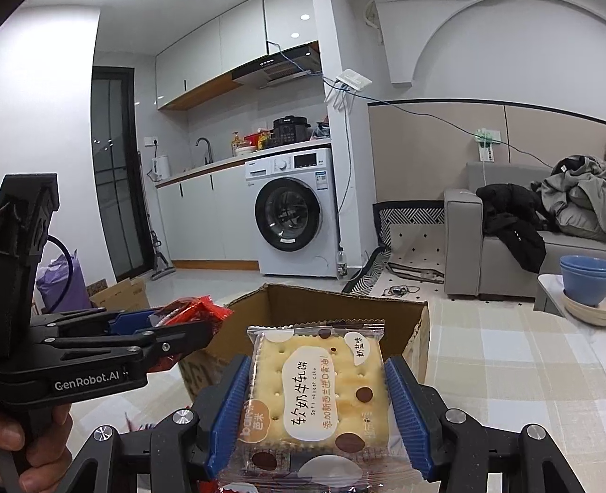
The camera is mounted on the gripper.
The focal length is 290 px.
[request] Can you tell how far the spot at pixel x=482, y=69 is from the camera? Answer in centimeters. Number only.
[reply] 199.6
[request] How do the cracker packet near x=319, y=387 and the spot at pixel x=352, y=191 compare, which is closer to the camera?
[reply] cracker packet near x=319, y=387
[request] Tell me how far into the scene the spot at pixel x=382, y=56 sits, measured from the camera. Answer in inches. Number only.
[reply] 95.1
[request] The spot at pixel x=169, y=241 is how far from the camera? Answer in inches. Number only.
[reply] 126.8
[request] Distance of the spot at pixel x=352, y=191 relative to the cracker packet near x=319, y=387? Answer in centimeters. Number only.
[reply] 230.4
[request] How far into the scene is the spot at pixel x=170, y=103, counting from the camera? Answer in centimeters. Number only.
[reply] 281.0
